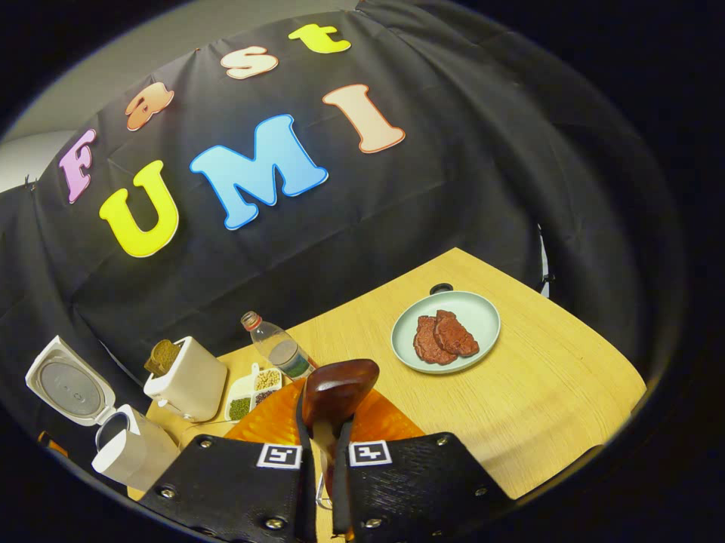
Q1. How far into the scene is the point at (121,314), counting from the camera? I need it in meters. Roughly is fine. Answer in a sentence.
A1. It's roughly 0.54 m from the lens.

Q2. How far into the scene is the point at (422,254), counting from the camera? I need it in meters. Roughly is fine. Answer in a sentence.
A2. It's roughly 0.74 m from the lens.

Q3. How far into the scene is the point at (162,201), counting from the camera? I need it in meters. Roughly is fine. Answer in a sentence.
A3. It's roughly 0.51 m from the lens.

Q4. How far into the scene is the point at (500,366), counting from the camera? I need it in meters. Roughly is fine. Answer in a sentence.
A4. It's roughly 0.30 m from the lens.

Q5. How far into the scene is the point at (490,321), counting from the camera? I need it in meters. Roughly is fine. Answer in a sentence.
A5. It's roughly 0.37 m from the lens.

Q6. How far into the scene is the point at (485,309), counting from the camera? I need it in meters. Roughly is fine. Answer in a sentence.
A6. It's roughly 0.40 m from the lens.

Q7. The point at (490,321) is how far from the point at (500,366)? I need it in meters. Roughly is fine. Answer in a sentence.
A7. My estimate is 0.10 m.

